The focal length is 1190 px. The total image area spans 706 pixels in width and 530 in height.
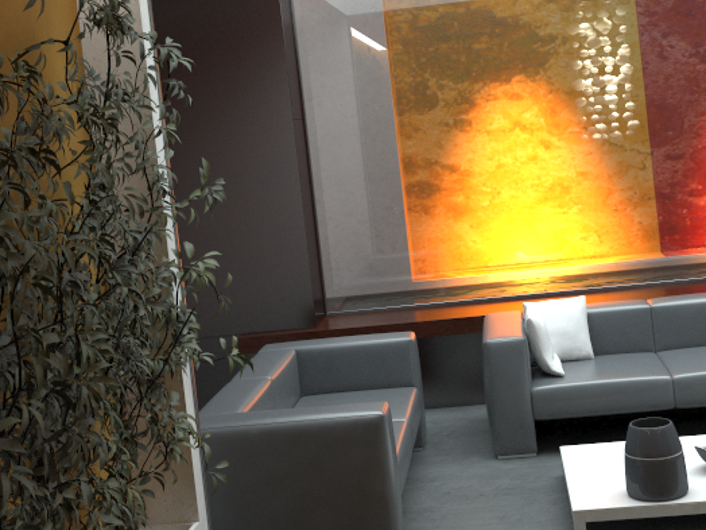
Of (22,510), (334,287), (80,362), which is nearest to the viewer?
(22,510)

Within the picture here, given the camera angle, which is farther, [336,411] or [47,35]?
[336,411]

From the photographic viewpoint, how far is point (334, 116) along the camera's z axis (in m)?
8.25

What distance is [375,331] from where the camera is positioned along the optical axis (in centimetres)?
781

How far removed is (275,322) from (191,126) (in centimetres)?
142

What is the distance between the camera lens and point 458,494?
20.0ft

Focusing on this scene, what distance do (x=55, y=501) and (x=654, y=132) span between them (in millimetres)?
6040

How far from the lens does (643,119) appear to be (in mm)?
8001

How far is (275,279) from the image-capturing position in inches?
313

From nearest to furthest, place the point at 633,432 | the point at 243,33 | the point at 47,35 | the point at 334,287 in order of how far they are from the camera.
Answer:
the point at 47,35 → the point at 633,432 → the point at 243,33 → the point at 334,287

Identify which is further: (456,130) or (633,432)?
(456,130)

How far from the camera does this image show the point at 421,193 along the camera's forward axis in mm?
8245

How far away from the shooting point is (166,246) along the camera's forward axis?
471 cm

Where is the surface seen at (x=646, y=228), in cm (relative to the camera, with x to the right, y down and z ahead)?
(199, -25, 809)

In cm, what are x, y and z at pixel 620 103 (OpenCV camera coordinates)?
(181, -109, 801)

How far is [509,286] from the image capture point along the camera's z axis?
825cm

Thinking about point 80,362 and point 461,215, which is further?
point 461,215

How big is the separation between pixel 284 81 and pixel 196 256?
4.29ft

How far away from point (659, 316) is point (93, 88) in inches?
151

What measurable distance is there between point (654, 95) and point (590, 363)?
2.12m

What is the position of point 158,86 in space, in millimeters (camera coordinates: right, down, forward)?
(-780, -713, 4759)

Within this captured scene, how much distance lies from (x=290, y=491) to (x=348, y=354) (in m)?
1.78

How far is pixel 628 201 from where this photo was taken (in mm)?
8080
